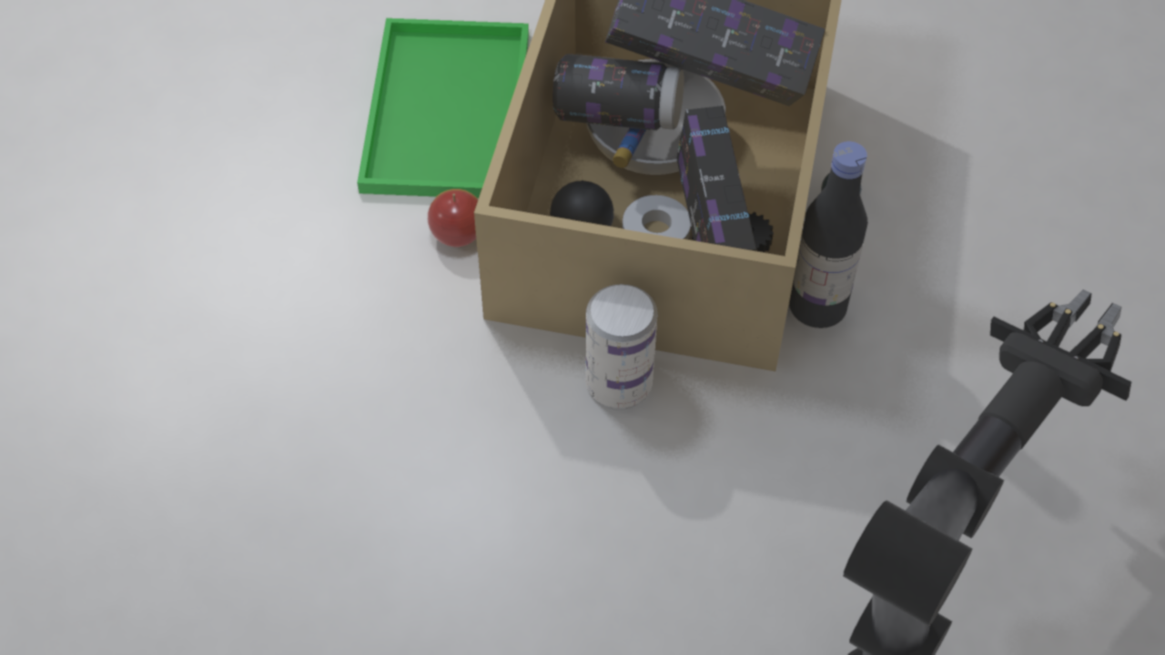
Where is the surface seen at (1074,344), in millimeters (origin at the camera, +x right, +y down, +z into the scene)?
(496, 17, 1574)

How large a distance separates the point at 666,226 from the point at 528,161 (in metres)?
0.163

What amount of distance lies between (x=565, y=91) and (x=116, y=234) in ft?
1.634

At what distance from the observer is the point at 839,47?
5.956 feet

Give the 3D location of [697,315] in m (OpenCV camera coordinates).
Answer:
(0.111, -0.012, 1.505)

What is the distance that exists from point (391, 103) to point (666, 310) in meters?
0.453

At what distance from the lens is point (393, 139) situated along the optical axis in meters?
1.727

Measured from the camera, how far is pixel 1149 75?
1.791 m

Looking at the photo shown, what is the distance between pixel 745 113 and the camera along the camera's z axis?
5.745 feet

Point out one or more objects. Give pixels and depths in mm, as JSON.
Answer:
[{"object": "ball", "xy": [583, 204], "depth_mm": 1592}, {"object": "jar", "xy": [618, 92], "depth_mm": 1607}]

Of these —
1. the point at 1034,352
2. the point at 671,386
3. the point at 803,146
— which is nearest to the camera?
the point at 1034,352

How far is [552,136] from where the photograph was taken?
173.0 cm

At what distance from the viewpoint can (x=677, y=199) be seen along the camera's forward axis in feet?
5.505

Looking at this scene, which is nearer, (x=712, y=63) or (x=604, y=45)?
(x=712, y=63)

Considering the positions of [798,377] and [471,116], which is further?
[471,116]

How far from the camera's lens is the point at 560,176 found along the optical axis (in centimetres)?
169.6

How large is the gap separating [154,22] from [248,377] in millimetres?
530

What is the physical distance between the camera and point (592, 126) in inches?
66.79
